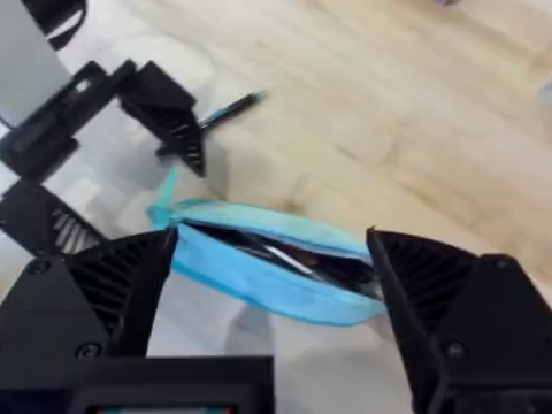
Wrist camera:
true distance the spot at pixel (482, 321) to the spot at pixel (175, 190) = 15.2in
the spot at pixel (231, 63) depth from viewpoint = 19.9in
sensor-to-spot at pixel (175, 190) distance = 18.2in
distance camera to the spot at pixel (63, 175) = 18.8in
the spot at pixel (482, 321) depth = 4.7in
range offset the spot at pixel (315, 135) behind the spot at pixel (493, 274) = 13.2in
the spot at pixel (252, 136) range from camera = 18.7in
